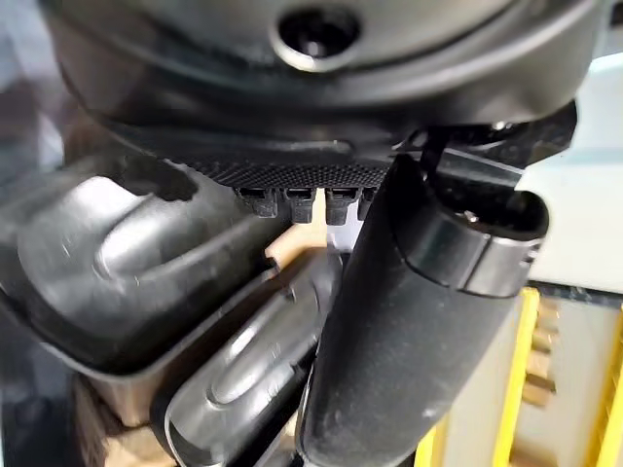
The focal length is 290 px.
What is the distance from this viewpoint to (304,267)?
0.320 m

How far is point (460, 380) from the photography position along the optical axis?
2.59 inches

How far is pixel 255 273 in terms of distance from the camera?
0.901 feet

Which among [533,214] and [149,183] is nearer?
[533,214]

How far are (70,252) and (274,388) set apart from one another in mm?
211

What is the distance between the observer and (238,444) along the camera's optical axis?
27.6 centimetres

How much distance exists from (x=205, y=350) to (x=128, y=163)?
160 millimetres

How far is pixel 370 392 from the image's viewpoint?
0.220 ft

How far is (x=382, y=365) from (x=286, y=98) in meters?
0.055

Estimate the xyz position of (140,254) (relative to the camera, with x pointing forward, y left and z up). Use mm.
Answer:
(212, 135, -7)

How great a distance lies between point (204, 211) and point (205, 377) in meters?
0.138

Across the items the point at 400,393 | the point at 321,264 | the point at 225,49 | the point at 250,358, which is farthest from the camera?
the point at 321,264

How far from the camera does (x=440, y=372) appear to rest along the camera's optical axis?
6.3cm

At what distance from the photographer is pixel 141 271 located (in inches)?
8.41

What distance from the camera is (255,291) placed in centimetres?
28.1

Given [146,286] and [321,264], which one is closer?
[146,286]

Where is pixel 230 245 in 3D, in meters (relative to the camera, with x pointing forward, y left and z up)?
(0.253, 0.084, 0.000)

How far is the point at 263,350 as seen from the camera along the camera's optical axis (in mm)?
281

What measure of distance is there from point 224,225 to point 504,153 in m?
0.227

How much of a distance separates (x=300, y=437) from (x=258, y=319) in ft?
0.642

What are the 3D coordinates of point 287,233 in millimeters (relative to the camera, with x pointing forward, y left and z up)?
(315, 42, 12)

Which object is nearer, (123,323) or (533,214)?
(533,214)

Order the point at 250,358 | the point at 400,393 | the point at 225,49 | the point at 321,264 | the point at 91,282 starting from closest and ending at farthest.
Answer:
the point at 225,49 < the point at 400,393 < the point at 91,282 < the point at 250,358 < the point at 321,264
